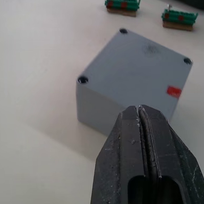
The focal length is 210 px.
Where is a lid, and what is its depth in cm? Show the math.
Pixel: (146, 64)
Edge pixels: (97, 55), (180, 93)
Size in the image = √((180 − 97)² + (93 − 55)²) = 91 px
Actual size ≈ 7.0 cm
Depth = focal length × actual size ÷ size in the image = 210 × 7.0 ÷ 91 = 16.2 cm
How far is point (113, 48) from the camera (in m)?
0.174
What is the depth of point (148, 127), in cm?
7.3
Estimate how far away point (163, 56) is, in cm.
17.8
